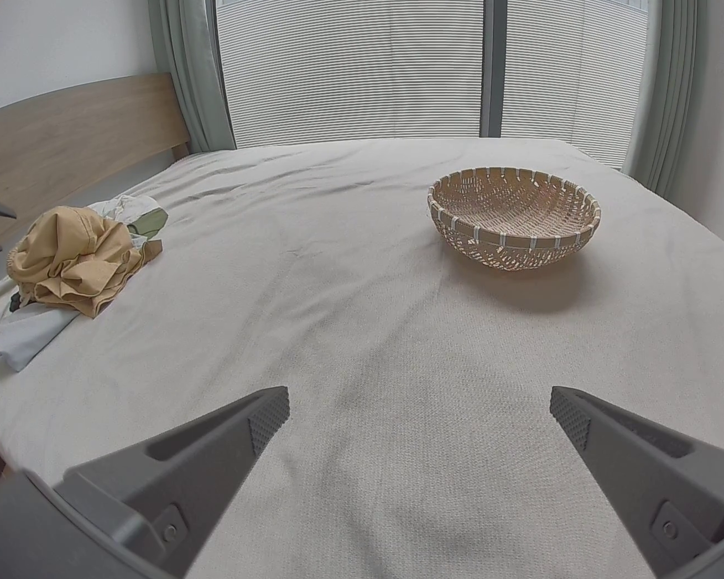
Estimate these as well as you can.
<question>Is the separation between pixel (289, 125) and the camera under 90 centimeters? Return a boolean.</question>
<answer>false</answer>
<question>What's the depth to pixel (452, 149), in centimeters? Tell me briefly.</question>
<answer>Pixel (452, 149) lies at roughly 96.6 centimeters from the camera.</answer>
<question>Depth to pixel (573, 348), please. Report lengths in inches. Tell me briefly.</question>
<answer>The range from the camera to pixel (573, 348) is 9.8 inches.</answer>
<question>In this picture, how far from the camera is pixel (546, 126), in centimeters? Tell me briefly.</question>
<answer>The depth of pixel (546, 126) is 108.3 centimeters.</answer>
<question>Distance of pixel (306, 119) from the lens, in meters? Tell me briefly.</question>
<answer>In this image, the depth of pixel (306, 119) is roughly 1.357 meters.</answer>
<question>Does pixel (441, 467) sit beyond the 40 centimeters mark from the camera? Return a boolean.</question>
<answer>false</answer>
